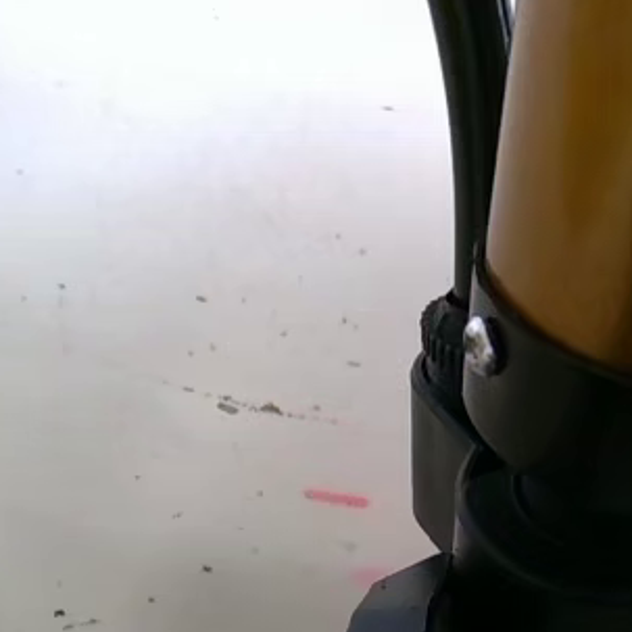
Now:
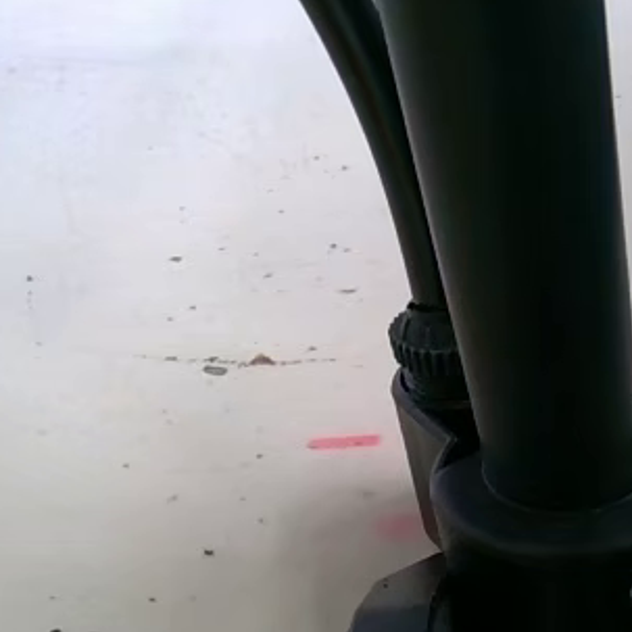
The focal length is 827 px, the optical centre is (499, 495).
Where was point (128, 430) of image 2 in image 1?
[142, 446]
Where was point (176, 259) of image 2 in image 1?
[201, 299]
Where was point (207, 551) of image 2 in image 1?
[205, 568]
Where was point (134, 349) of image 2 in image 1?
[154, 373]
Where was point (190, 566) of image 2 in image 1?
[189, 578]
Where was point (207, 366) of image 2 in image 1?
[221, 402]
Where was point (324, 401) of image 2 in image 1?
[322, 457]
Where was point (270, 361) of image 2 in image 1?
[278, 411]
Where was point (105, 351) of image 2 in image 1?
[127, 369]
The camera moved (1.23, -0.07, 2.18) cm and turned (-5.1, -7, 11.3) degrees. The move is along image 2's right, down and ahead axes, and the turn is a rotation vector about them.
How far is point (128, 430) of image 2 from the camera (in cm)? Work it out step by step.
Match in image 1: (142, 446)
Lens distortion: small
Corrected for the turn = (142, 446) rotated by (5.1, 7, -11.3) degrees = (245, 435)
Disparity in x = 245 − 128 = 117 px
Pixels from centre = 245 − 499 = -254 px
Depth = (focal length × move right − pixels from centre × move ahead) ÷ disparity = (827 × 1.23 − (-254) × 2.18) ÷ 117 = (1017.21 − (-553.72)) ÷ 117 = 1570.93 ÷ 117 = 13.4 cm
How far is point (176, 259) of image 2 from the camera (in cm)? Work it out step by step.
Match in image 1: (201, 299)
Lens distortion: small
Corrected for the turn = (201, 299) rotated by (5.1, 7, -11.3) degrees = (266, 281)
Disparity in x = 266 − 176 = 90 px
Pixels from centre = 266 − 499 = -233 px
Depth = (focal length × move right − pixels from centre × move ahead) ÷ disparity = (827 × 1.23 − (-233) × 2.18) ÷ 90 = (1017.21 − (-507.94)) ÷ 90 = 1525.15 ÷ 90 = 16.9 cm
